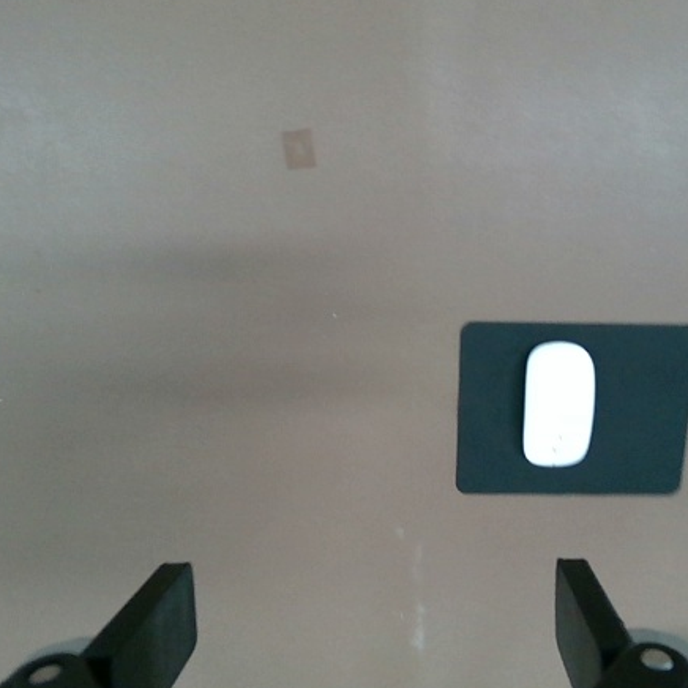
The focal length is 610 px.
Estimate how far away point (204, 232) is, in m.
0.501
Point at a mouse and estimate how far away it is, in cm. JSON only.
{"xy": [559, 406], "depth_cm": 53.3}
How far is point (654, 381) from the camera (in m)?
0.537
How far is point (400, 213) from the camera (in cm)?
49.7
